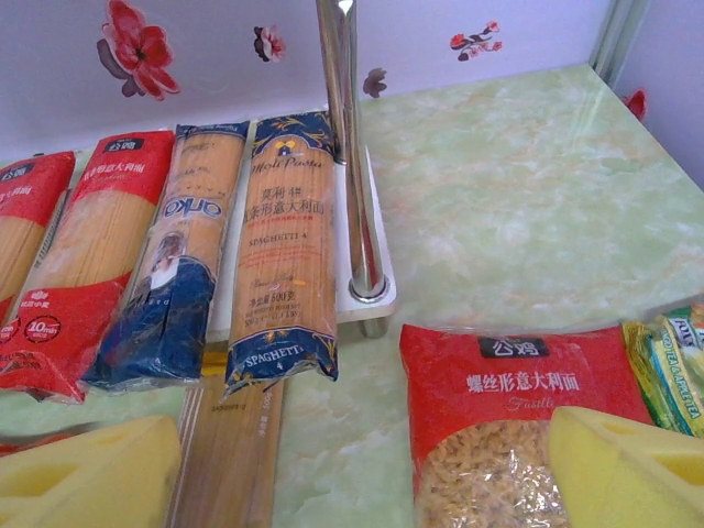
The distance from the fingertips to the red bag at pixel (506, 406) is 22.7 cm.
